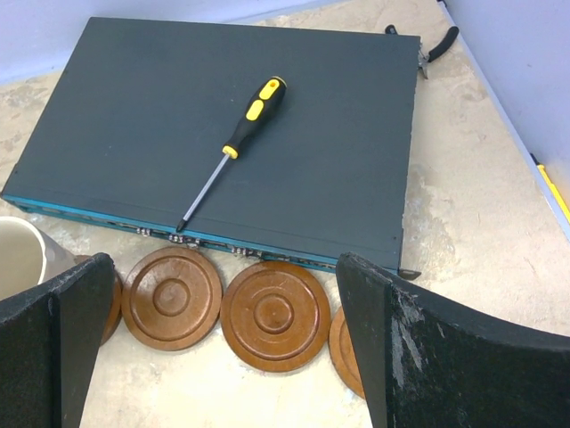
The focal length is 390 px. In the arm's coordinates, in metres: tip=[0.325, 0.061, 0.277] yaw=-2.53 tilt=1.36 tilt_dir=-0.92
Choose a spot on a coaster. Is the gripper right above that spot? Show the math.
Coaster: at (275, 303)
Where the gripper would land: (276, 350)
Gap right in the picture ≈ 0.002 m
Gap up in the picture ≈ 0.045 m
Picture right, in the arm's axes = (cos(yaw), sin(yaw)) = (cos(-2.53), sin(-2.53)) = (-0.819, -0.574)
Picture up, in the arm's axes = (-sin(yaw), cos(yaw)) = (0.574, -0.819)
Move = gap right * picture right + gap up * picture up = 0.002 * (-0.819, -0.574) + 0.045 * (0.574, -0.819) = (0.024, -0.038) m
New position = tip + move = (0.325, 0.061) + (0.024, -0.038) = (0.349, 0.023) m
Distance to move = sqrt(0.024^2 + (-0.038)^2) = 0.045 m
Lined up (within 0.02 m)? 0.045 >= 0.02, so no
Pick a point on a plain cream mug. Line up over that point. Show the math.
Plain cream mug: at (5, 258)
Where the gripper would land: (276, 350)
Gap right in the picture ≈ -0.223 m
Gap up in the picture ≈ 0.066 m
Picture right, in the arm's axes = (cos(yaw), sin(yaw)) = (cos(-2.53), sin(-2.53)) = (-0.819, -0.574)
Picture up, in the arm's axes = (-sin(yaw), cos(yaw)) = (0.574, -0.819)
Move = gap right * picture right + gap up * picture up = -0.223 * (-0.819, -0.574) + 0.066 * (0.574, -0.819) = (0.221, 0.074) m
New position = tip + move = (0.325, 0.061) + (0.221, 0.074) = (0.546, 0.135) m
Distance to move = sqrt(0.221^2 + 0.074^2) = 0.233 m
Lined up before the move (within 0.02 m)? 0.233 >= 0.02, so no
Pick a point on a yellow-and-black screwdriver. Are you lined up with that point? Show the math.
Yellow-and-black screwdriver: at (264, 102)
Where the gripper would land: (276, 350)
Gap right in the picture ≈ 0.007 m, ignoring height (the point only appears left of the landing spot because of the viewpoint)
Gap up in the picture ≈ 0.241 m
Picture right, in the arm's axes = (cos(yaw), sin(yaw)) = (cos(-2.53), sin(-2.53)) = (-0.819, -0.574)
Picture up, in the arm's axes = (-sin(yaw), cos(yaw)) = (0.574, -0.819)
Move = gap right * picture right + gap up * picture up = 0.007 * (-0.819, -0.574) + 0.241 * (0.574, -0.819) = (0.133, -0.201) m
New position = tip + move = (0.325, 0.061) + (0.133, -0.201) = (0.458, -0.140) m
Distance to move = sqrt(0.133^2 + (-0.201)^2) = 0.241 m
Lined up (within 0.02 m)? 0.241 >= 0.02, so no
